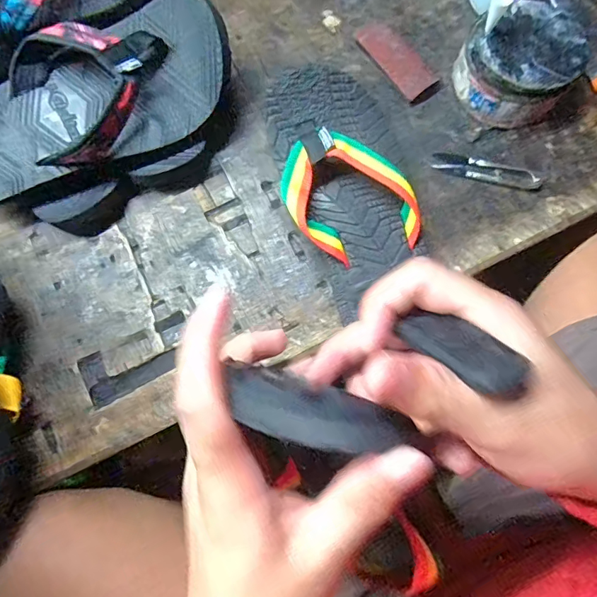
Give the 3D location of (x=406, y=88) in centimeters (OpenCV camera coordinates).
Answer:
(10.7, -20.8, 45.2)

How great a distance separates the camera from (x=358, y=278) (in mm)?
394

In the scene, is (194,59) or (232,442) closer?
(232,442)

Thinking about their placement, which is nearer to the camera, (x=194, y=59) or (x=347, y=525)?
(x=347, y=525)

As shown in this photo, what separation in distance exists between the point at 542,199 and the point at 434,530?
31.4 centimetres

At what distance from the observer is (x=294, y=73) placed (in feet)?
1.341

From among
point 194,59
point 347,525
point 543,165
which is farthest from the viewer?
point 543,165

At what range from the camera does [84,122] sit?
0.395m

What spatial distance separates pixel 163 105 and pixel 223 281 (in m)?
0.164

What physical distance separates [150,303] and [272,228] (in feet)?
0.433

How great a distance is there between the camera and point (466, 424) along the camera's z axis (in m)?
0.170

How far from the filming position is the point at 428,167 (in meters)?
0.436

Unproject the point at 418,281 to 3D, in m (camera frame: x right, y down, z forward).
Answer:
(0.051, -0.007, 0.195)

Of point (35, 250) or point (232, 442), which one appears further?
point (35, 250)

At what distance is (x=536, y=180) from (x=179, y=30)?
0.345 meters

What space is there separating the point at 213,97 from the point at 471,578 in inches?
17.15

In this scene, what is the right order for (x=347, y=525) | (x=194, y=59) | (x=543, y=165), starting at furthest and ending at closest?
(x=543, y=165) > (x=194, y=59) > (x=347, y=525)

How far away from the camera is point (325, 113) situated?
1.385 feet

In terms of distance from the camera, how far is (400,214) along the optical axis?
0.402m

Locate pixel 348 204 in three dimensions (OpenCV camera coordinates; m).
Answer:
(0.044, -0.083, 0.407)

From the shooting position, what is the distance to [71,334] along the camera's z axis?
0.408 metres

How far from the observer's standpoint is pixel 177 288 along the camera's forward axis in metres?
0.426

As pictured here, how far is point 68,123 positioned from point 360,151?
0.249 metres
